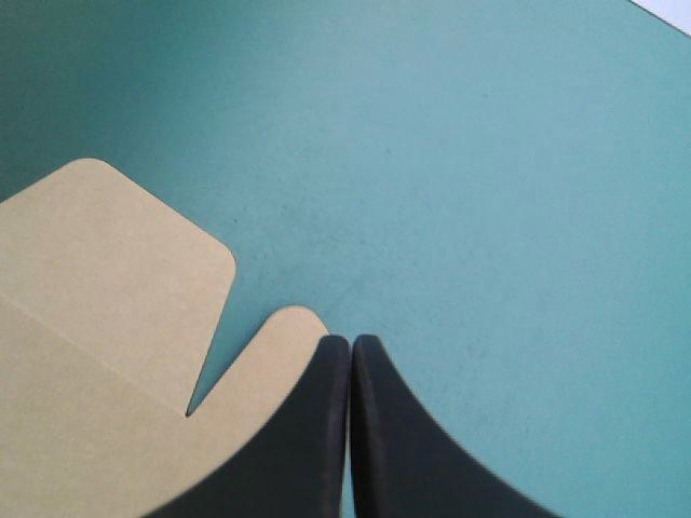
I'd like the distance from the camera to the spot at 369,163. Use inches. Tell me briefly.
That's 14.5 inches.
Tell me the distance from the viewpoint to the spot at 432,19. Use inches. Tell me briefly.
That's 15.3 inches.
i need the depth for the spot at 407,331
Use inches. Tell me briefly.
It's about 14.1 inches away.
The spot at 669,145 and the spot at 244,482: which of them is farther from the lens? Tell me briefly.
The spot at 669,145 is deeper.
